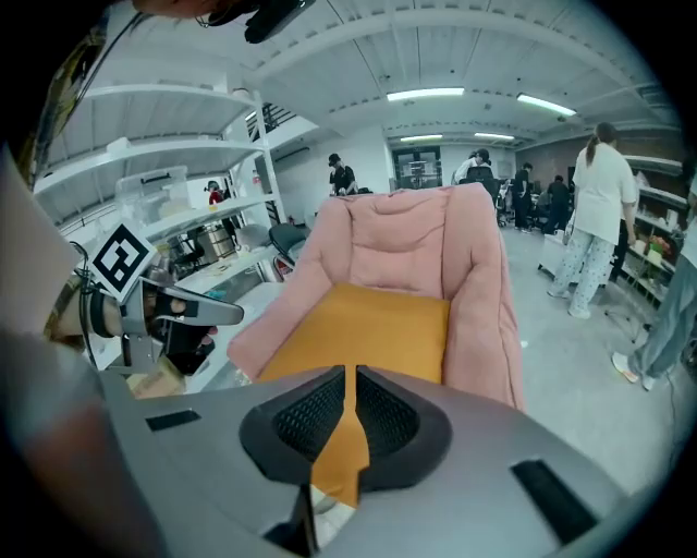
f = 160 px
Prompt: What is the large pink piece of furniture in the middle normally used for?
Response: It is used for sitting on comfortably.

Prompt: distance from camera to the surface at 408,214? (Unit: mm) Roughly is fine. Leave out the unit.
Response: 535

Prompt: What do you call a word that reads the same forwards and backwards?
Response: A palindrome

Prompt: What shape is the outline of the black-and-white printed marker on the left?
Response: Square

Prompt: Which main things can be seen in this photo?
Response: There is a pink seat with a yellow cushion, white shelves, gripper jaws, ceiling lights and several people.

